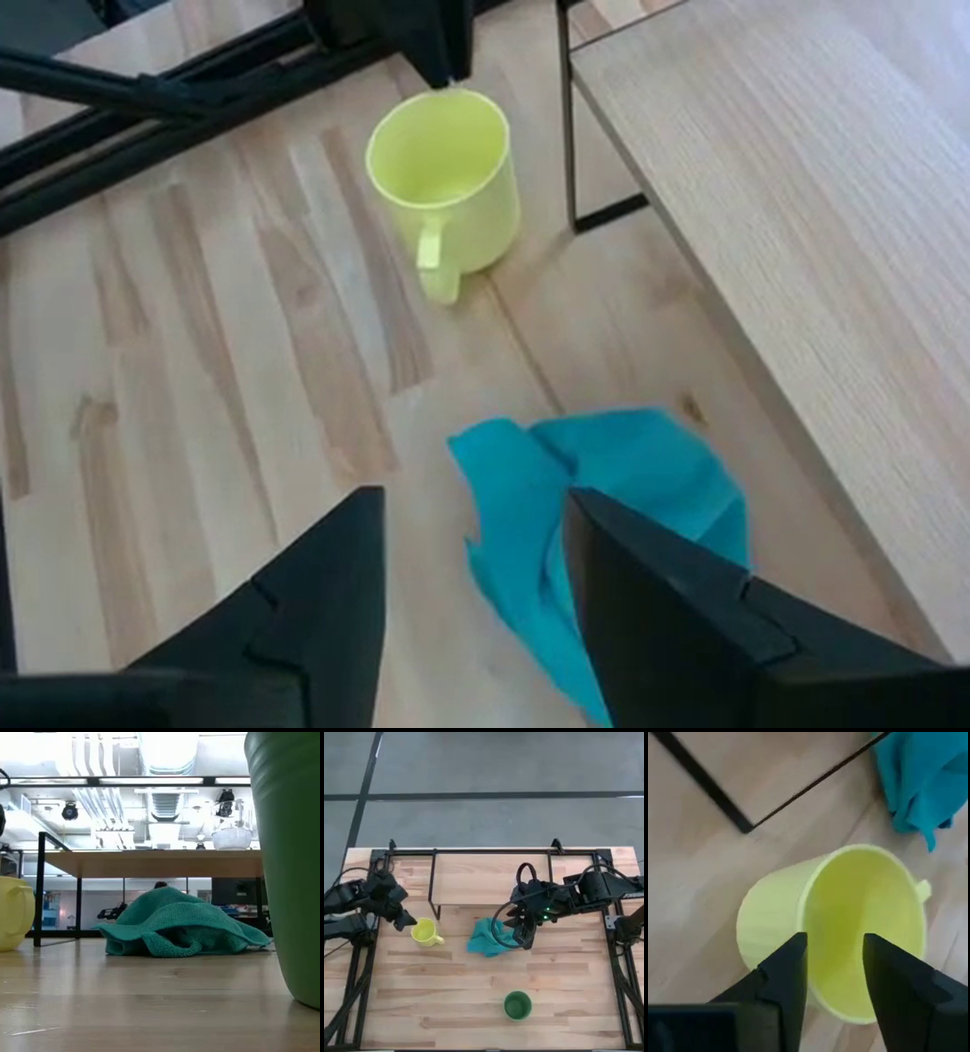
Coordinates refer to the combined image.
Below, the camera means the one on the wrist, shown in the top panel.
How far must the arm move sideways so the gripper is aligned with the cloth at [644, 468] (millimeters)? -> 99 millimeters right
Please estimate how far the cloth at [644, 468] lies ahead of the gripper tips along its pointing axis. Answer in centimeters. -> 22.7 centimeters
